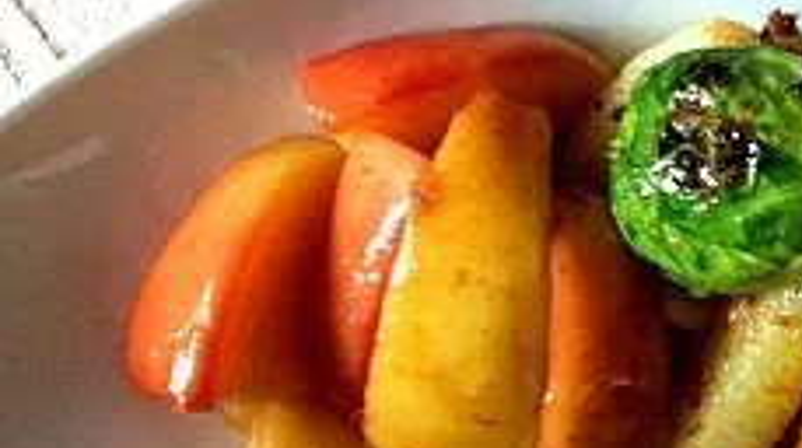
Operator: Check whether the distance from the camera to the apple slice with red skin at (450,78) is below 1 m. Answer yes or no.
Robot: yes
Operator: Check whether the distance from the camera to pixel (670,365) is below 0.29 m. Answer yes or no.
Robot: no
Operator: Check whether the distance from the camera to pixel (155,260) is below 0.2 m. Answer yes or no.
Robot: no
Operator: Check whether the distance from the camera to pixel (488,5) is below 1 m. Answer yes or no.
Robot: yes
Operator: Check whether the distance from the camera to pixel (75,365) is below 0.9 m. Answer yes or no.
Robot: yes
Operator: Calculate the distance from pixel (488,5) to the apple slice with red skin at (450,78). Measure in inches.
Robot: 0.6 in
